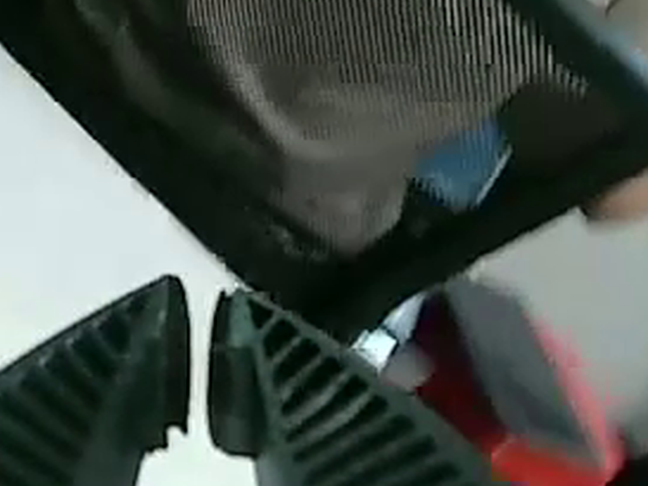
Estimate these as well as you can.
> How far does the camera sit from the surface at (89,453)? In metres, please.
I'd estimate 0.099 metres.
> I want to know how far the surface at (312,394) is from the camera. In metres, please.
It's roughly 0.110 metres from the lens.
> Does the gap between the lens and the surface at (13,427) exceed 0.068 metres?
Yes
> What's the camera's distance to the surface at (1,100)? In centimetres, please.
Depth: 43.3 centimetres.
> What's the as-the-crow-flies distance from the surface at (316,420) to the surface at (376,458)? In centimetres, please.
It's about 0.8 centimetres.
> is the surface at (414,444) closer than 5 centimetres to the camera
No
